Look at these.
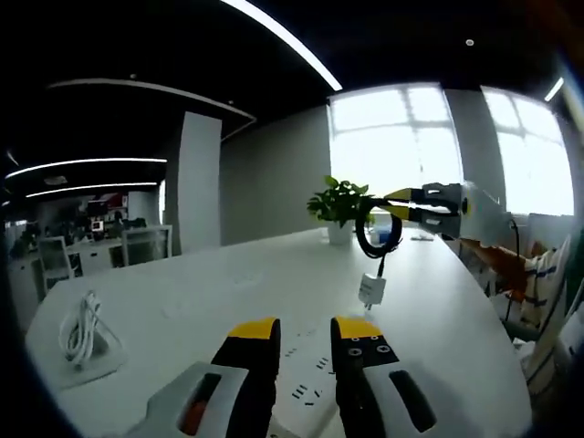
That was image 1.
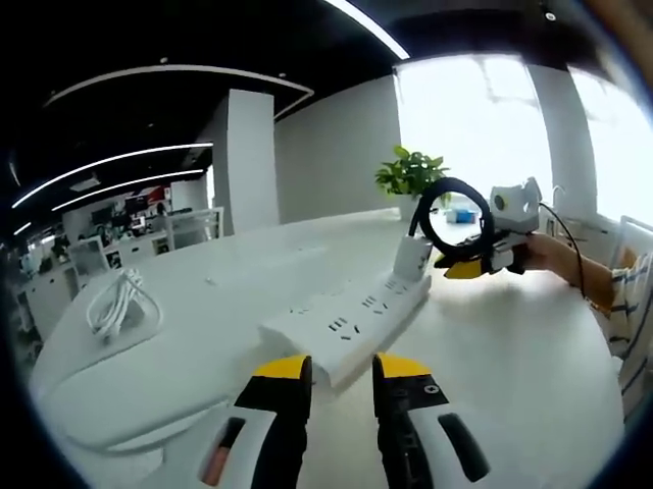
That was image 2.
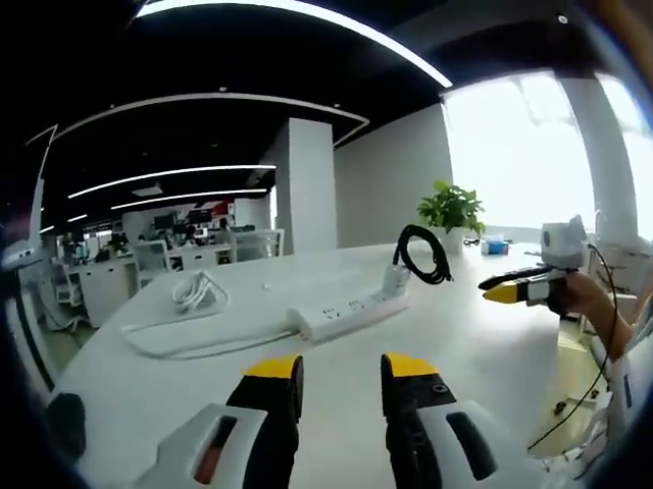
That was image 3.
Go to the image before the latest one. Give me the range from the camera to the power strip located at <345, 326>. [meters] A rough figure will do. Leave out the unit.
0.17
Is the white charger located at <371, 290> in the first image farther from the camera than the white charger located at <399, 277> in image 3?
no
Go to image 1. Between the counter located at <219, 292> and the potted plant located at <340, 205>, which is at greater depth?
potted plant
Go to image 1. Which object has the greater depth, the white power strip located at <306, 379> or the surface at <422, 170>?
surface at <422, 170>
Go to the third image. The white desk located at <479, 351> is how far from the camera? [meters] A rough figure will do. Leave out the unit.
0.20
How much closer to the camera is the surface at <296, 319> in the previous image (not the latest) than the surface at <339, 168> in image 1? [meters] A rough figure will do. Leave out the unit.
2.25
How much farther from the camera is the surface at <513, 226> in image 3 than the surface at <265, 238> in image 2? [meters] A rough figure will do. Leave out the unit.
0.84
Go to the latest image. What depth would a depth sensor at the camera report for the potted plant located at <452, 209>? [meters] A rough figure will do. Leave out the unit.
0.90
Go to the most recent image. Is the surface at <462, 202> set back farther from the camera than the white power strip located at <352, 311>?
yes
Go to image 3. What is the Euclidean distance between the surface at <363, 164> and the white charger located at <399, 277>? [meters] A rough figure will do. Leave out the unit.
3.40
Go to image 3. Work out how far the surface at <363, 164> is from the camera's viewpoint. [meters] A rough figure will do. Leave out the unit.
3.34
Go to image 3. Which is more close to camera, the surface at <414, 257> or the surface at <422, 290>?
surface at <422, 290>
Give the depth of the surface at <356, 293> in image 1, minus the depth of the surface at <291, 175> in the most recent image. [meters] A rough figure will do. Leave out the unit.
-2.61
